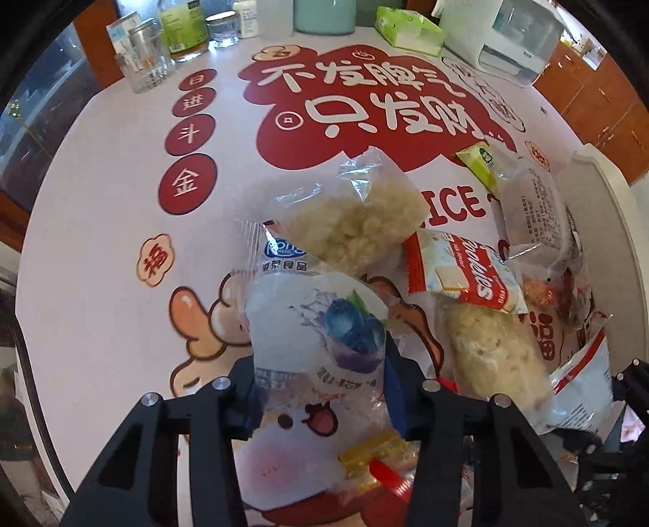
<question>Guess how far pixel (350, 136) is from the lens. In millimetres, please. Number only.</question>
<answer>195</answer>
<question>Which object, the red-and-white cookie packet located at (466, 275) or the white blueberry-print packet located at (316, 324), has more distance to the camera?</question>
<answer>red-and-white cookie packet</answer>
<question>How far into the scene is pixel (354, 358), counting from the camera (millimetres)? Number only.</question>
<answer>86</answer>
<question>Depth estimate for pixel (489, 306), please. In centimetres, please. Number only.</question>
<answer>11</answer>
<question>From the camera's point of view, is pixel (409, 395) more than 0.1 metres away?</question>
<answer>nope</answer>
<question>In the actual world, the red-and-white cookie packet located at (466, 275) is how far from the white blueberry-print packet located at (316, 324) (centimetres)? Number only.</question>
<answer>9</answer>
